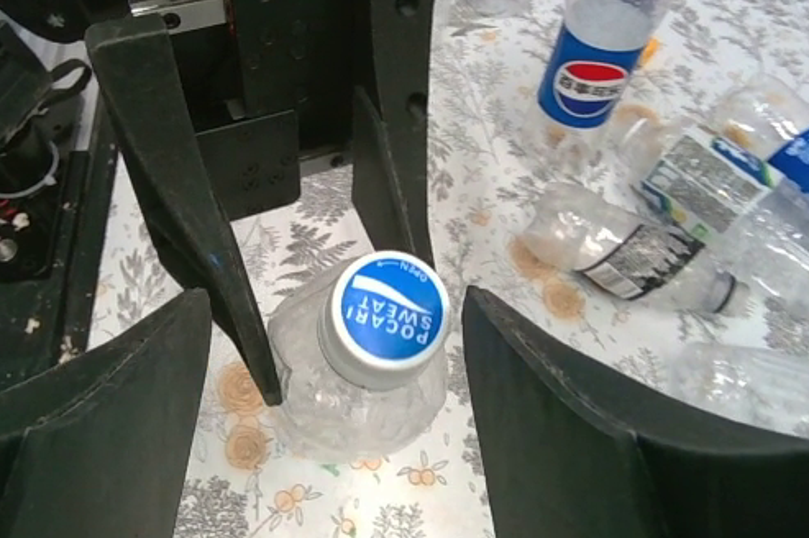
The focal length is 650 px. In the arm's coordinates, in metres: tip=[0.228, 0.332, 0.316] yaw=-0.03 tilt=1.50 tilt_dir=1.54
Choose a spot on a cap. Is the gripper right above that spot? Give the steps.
Cap: pixel (386, 315)
Where the gripper would land: (335, 306)
Gap right in the picture: about 0.012 m
Gap up in the picture: about -0.003 m
Picture right, in the arm's axes = (cos(yaw), sin(yaw)) = (cos(-0.03), sin(-0.03)) = (1.000, -0.030)
Picture up, in the arm's axes = (-sin(yaw), cos(yaw)) = (0.030, 1.000)
Move = gap right * picture right + gap up * picture up = 0.012 * (1.000, -0.030) + (-0.003) * (0.030, 1.000) = (0.012, -0.003) m
Target = tip + move = (0.228, 0.332) + (0.012, -0.003) = (0.240, 0.329) m
Length of the move = sqrt(0.012^2 + (-0.003)^2) = 0.012 m
Lined up (within 0.02 m)? 0.012 < 0.02, so yes
